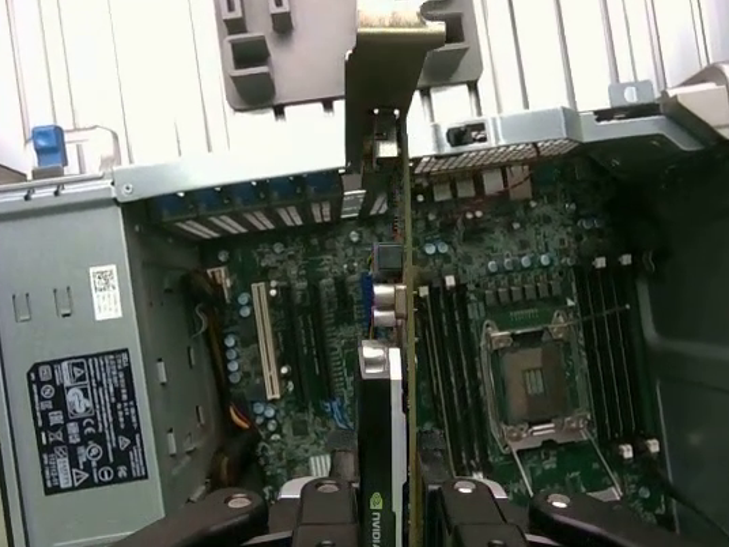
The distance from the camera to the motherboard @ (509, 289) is 41.2 cm.
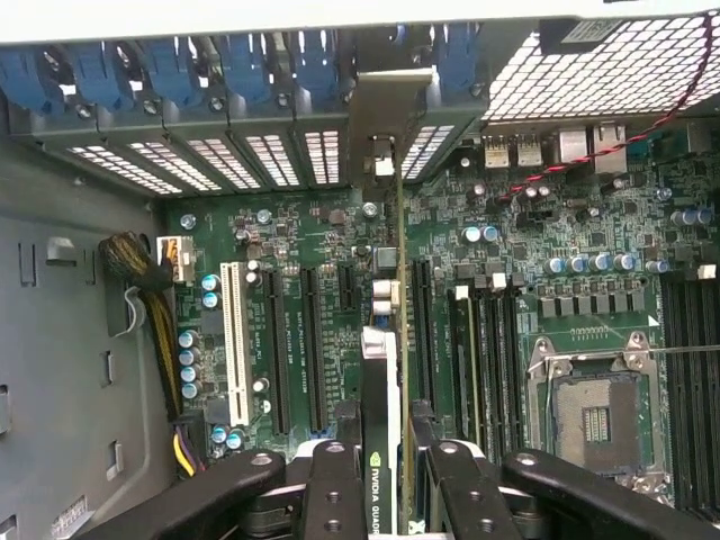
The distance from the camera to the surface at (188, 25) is 9.6 cm.
